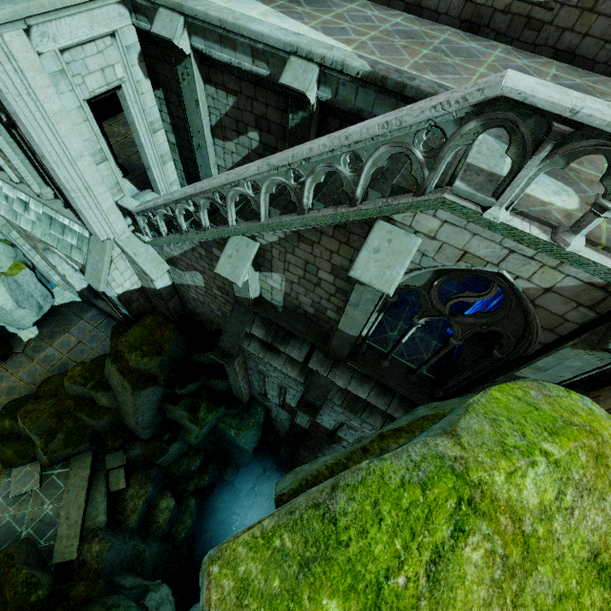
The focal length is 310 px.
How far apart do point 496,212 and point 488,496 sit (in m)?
3.17

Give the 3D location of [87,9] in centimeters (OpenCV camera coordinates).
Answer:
(-452, -614, 632)

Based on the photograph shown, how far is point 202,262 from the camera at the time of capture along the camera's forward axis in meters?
9.43

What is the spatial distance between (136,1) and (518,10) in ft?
27.5

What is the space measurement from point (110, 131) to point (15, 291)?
8.33m

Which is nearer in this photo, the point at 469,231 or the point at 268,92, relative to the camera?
the point at 469,231

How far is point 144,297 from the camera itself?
1246 centimetres

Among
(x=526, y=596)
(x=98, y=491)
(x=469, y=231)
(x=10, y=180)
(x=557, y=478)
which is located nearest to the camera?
(x=526, y=596)

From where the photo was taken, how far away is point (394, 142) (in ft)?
12.8

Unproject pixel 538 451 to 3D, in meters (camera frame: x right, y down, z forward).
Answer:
(2.10, 1.31, 2.74)

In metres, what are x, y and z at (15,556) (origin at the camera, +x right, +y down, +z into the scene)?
(-9.96, 8.61, 10.50)

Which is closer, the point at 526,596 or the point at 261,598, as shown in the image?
the point at 261,598

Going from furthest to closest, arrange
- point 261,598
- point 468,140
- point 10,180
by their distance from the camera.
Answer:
point 10,180
point 468,140
point 261,598

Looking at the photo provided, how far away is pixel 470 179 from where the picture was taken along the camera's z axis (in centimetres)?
396

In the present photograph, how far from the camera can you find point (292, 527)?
242cm

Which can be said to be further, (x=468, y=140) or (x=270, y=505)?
(x=270, y=505)

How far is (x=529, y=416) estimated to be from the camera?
311 cm

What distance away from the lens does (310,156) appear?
4516mm

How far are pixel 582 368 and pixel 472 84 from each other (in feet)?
14.2

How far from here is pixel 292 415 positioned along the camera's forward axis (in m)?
14.0

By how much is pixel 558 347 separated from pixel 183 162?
11288 mm

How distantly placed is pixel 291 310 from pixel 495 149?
19.4 ft

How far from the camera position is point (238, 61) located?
261 inches
